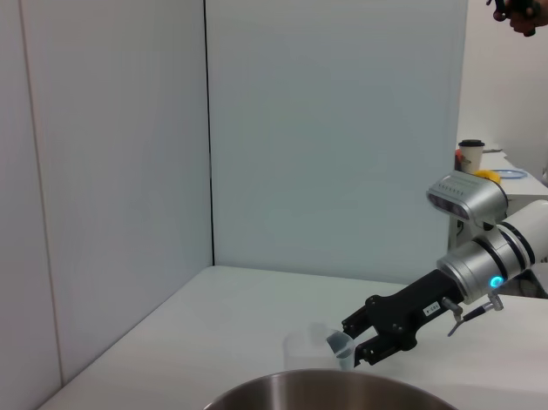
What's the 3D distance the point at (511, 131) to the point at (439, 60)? Approx. 1879 mm
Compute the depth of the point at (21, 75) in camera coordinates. Approx. 499 mm
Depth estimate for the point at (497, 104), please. Approx. 2428 mm
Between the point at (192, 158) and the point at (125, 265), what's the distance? Approx. 233 mm
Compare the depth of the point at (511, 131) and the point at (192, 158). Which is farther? The point at (511, 131)
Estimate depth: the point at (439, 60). Approx. 769 mm
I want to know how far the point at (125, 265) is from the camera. Approx. 689 mm
